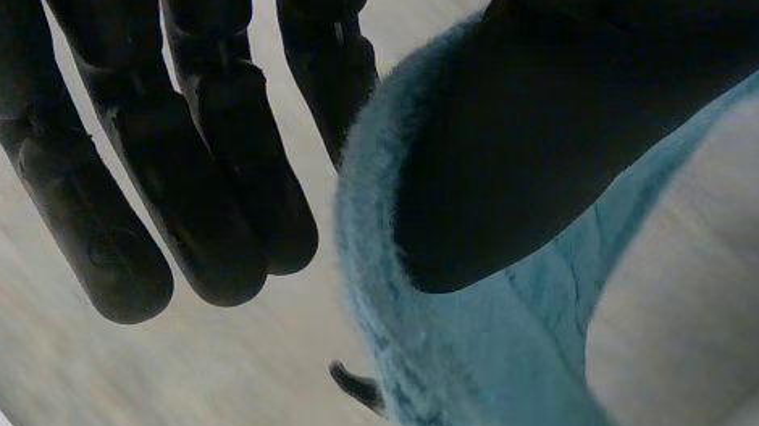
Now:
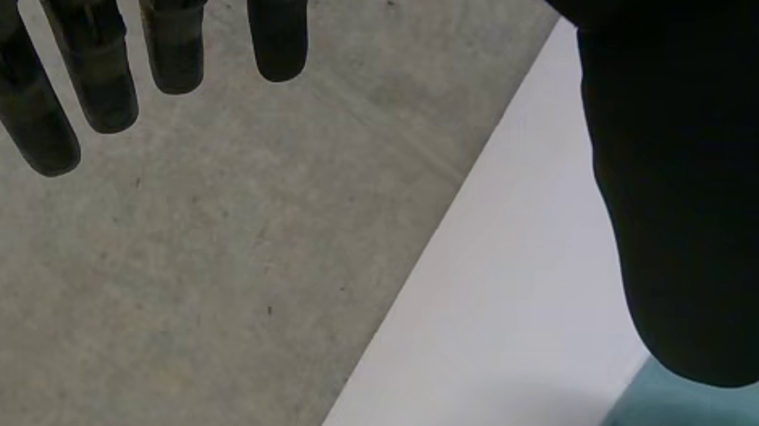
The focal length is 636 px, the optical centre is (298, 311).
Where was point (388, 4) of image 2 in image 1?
out of view
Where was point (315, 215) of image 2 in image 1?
[625, 340]
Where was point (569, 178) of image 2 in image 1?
out of view
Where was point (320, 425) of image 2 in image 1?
out of view
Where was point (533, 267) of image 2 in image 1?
out of view
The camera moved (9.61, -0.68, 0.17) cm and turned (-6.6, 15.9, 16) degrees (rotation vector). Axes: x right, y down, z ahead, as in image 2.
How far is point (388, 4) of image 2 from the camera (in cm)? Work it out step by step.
Same point in image 1: out of view, so can't triangulate
Depth by eye: about 59.9 cm
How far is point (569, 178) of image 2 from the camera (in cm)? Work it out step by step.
Same point in image 1: out of view, so can't triangulate
Depth by eye: about 43.1 cm
